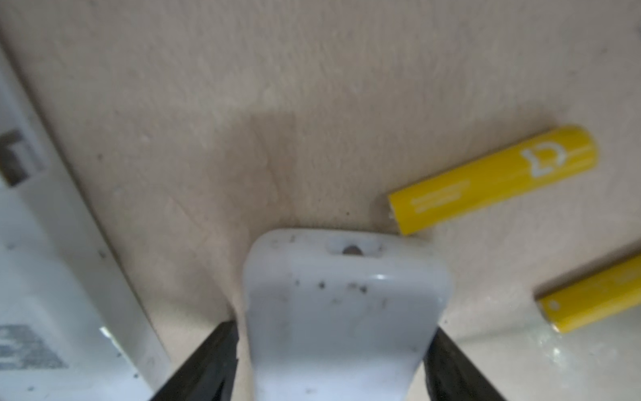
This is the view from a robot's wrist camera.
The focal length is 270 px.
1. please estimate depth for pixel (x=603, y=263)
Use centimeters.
Approximately 8.3 centimetres.
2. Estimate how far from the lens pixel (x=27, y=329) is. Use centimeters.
Somewhere near 7.5 centimetres.
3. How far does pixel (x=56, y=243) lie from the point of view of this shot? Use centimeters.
6.5 centimetres or so.
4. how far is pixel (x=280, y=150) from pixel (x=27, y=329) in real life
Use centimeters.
My estimate is 8.0 centimetres.
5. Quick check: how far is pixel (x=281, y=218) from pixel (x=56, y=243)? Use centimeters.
Around 5.2 centimetres, point to point.
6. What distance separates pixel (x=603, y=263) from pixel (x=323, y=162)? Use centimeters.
That's roughly 9.3 centimetres.
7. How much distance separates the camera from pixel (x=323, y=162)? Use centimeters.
The camera is 6.6 centimetres from pixel (x=323, y=162).
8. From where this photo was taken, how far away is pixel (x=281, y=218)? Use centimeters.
I'd estimate 7.5 centimetres.
